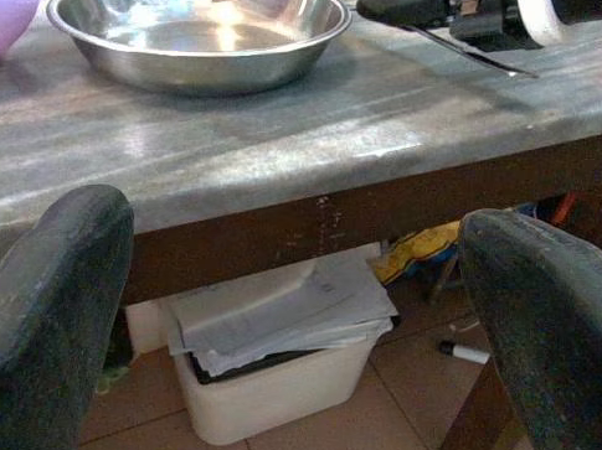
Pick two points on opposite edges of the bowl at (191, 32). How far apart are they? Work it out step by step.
Real span: about 12.8 cm
Edge pixels: (66, 32), (340, 32)
Span in the image = 340 - 66 = 274 px
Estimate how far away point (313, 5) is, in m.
0.301
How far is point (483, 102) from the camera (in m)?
0.250
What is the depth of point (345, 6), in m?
0.282
